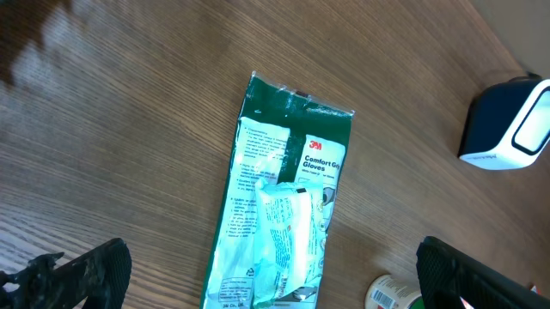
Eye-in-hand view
(1) Distance of the surface at (149,87) from the lens?
[A] 16.5 centimetres
[B] 24.6 centimetres
Solution: B
(2) If I drew a straight line from the surface at (77,93) to the surface at (212,34), how long would it be?
[A] 44.3 centimetres
[B] 12.7 centimetres
[C] 23.7 centimetres
Solution: B
(3) Guess how far the surface at (154,290) is from the lens.
[A] 15.0 centimetres
[B] 73.8 centimetres
[C] 25.5 centimetres
[D] 43.4 centimetres
Solution: C
(4) Quick check: how far is the surface at (149,87) from the surface at (281,176)?
[A] 5.3 centimetres
[B] 14.8 centimetres
[C] 24.6 centimetres
[D] 8.9 centimetres
Solution: B
